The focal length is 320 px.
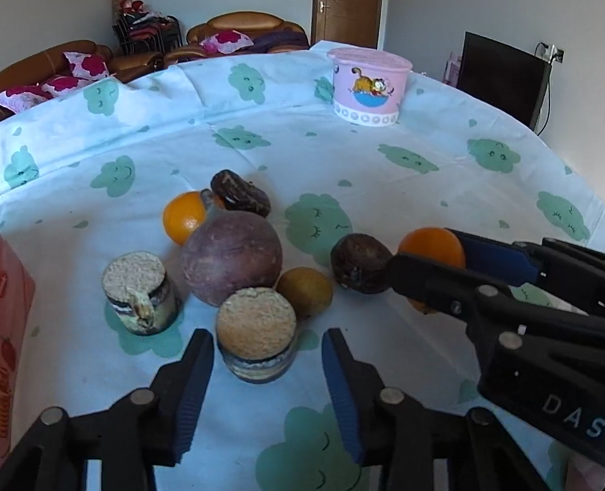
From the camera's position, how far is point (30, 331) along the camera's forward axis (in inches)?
4.83

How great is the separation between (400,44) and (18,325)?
4.014 m

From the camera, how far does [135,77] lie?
2.198 meters

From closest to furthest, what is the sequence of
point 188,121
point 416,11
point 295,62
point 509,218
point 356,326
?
1. point 356,326
2. point 509,218
3. point 188,121
4. point 295,62
5. point 416,11

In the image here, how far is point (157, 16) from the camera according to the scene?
8.633 ft

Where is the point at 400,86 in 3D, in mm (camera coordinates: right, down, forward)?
(121, -188, 324)

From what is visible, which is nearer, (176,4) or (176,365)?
(176,365)

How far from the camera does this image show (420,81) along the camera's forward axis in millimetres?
387

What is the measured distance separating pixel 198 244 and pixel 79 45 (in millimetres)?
3470

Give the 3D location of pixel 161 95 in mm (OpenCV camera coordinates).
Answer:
(-153, -171, 295)

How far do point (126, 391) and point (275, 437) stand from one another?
0.230 feet

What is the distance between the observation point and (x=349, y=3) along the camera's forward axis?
307.6cm

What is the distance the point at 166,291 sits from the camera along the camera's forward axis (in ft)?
0.438

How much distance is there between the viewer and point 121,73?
2.196m

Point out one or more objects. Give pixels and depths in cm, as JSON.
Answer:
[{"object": "crumb-topped round cake", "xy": [258, 336], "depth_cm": 11.5}]

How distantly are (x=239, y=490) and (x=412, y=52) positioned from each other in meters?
3.701

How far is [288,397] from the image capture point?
124mm

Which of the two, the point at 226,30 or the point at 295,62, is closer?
the point at 295,62
